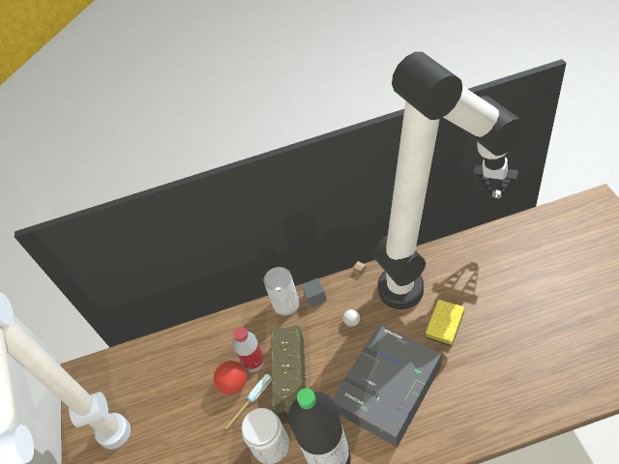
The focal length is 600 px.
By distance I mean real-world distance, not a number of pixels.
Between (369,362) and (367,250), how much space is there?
702 mm

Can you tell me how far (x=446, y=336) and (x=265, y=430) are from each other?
454mm

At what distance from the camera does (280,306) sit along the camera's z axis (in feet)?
4.686

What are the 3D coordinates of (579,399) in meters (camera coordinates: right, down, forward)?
(0.557, 0.346, 1.228)

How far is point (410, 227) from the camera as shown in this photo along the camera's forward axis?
48.77 inches

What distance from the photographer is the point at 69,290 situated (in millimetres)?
1695

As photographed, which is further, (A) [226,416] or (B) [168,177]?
(B) [168,177]

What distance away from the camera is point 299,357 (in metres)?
1.316

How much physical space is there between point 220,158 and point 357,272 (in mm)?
1555

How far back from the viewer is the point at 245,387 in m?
1.361

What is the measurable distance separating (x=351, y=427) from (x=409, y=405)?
0.457ft

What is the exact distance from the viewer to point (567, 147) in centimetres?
257.8

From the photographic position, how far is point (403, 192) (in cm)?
117.4

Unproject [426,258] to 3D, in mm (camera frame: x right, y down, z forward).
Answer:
(295, 67, 1507)

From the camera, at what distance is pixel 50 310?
2451mm

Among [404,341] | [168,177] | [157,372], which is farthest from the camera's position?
[168,177]

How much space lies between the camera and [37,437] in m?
1.245

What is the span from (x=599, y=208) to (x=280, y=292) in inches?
33.25

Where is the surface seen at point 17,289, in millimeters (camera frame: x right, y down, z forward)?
(-1248, 246, 2551)

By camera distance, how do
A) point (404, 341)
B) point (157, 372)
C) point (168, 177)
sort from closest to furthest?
1. point (404, 341)
2. point (157, 372)
3. point (168, 177)

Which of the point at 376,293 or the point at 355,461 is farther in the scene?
the point at 376,293

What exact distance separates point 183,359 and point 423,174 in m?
0.728

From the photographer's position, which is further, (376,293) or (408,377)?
(376,293)
